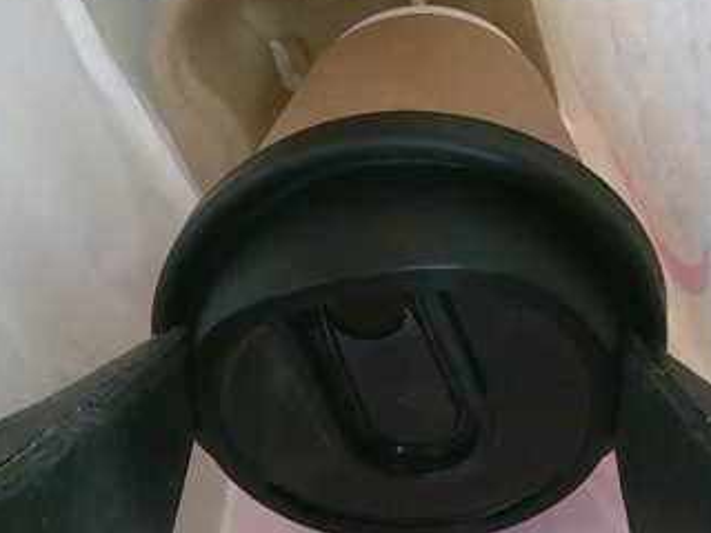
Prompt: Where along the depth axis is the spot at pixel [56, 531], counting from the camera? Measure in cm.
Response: The spot at pixel [56, 531] sits about 9.9 centimeters away.

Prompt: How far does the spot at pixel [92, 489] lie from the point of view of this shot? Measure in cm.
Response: I'd estimate 10.7 centimeters.

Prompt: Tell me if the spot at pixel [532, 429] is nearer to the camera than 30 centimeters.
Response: yes

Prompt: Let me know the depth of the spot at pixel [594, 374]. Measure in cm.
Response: I'd estimate 13.4 centimeters.

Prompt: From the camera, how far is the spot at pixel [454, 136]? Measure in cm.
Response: About 12.9 centimeters from the camera.

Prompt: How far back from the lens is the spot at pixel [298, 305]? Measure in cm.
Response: Close to 12.6 centimeters.

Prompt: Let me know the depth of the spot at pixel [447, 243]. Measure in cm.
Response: 12.3 centimeters or so.

